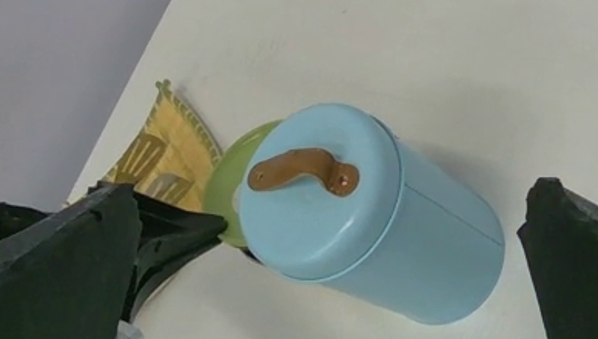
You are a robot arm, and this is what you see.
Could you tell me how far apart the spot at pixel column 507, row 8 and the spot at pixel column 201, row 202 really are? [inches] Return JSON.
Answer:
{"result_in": 14}
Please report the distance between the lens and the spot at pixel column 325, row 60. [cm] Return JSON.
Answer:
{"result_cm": 67}
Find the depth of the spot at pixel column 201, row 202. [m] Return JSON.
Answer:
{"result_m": 0.70}
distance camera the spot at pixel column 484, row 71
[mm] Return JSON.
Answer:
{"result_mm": 532}
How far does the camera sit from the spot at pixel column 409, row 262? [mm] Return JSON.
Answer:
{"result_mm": 395}
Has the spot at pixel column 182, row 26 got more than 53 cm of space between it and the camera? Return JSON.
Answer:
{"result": true}
